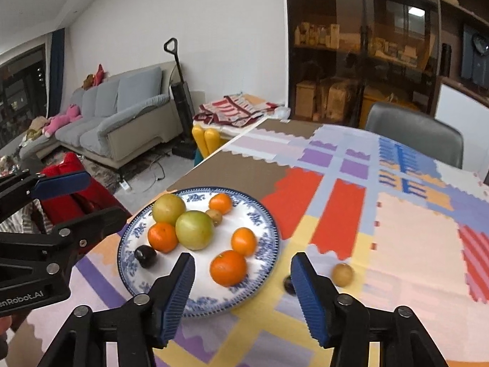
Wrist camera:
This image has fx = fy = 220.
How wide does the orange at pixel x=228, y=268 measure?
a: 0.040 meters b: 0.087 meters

a: 0.040 meters

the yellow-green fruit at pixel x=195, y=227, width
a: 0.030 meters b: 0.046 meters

b: 0.046 meters

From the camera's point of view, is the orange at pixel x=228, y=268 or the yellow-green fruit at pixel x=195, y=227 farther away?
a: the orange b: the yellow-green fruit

b: the yellow-green fruit

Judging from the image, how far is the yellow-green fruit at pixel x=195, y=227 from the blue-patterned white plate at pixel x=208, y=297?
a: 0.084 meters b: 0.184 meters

a: 0.084 meters

